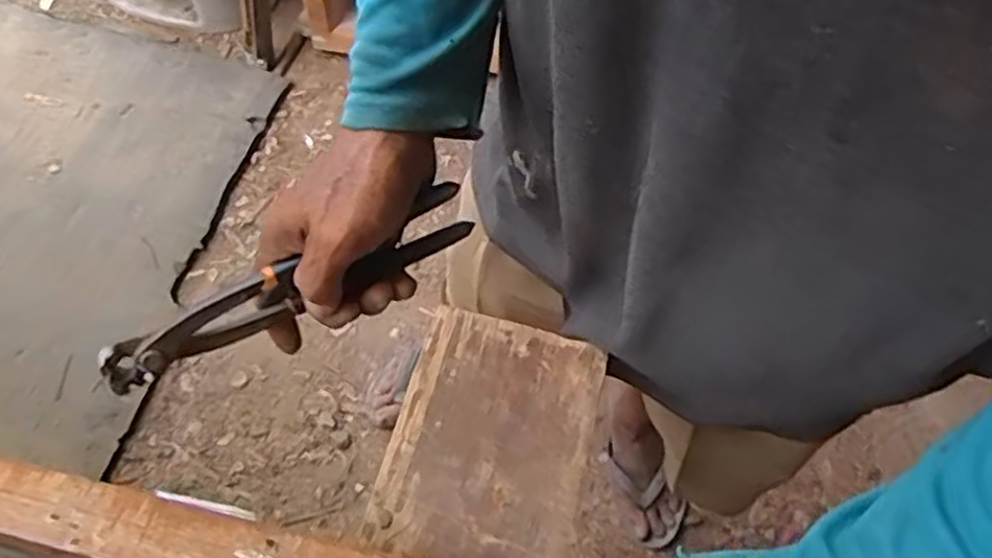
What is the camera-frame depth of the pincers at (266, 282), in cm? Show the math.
Opposite edges: (98, 369), (456, 195)
Physical span across the line of sight ≈ 22.9 cm
Span in the image = √((456 − 98)² + (369 − 195)²) = 398 px
Focal length ≈ 740 px
Distance from the camera = focal length × physical span / span in the image = 740 × 22.9 / 398 = 42.6 cm
